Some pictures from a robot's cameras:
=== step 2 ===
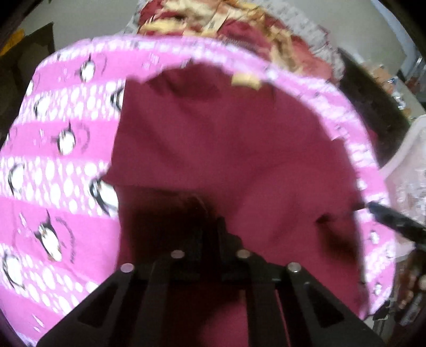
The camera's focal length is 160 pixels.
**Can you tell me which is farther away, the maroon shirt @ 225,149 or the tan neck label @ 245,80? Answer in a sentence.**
The tan neck label is deeper.

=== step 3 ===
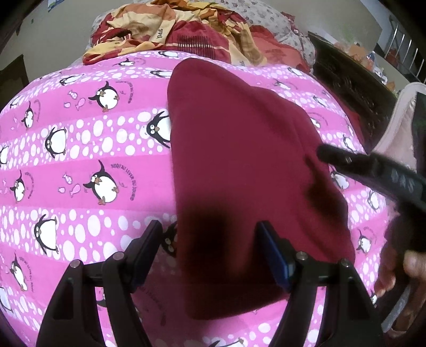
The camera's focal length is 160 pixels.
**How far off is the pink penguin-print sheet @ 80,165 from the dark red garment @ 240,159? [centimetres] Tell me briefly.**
Around 20.8 cm, point to point.

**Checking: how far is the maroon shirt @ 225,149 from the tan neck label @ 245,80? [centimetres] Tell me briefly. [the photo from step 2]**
12.9 cm or so.

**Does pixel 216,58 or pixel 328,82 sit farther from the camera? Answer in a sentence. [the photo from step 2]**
Pixel 328,82 sits farther back.

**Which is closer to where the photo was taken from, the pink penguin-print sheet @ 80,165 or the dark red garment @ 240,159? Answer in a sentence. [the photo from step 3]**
The dark red garment is in front.

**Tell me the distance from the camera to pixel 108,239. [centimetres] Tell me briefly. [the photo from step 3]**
Around 14.0 cm.

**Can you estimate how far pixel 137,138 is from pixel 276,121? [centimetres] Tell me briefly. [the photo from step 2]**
About 19.1 cm.

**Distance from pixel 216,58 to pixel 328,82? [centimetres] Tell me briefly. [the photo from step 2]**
Straight line: 44.8 cm.

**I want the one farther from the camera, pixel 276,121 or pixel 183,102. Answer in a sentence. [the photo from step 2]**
Pixel 276,121 is the farther one.

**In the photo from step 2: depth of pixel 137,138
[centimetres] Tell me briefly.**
16.8 cm from the camera.

